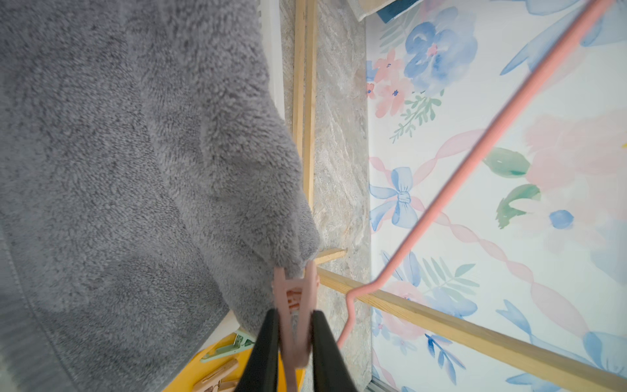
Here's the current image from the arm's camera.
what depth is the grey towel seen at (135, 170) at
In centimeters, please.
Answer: Estimated at 13cm.
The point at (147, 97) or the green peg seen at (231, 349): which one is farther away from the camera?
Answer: The green peg seen at (231, 349), I'd say.
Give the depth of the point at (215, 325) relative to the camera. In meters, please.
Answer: Close to 0.18m.
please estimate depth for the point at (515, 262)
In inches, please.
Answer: Close to 17in.
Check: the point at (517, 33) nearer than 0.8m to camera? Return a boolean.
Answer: True
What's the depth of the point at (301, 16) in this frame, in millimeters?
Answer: Estimated at 365mm.
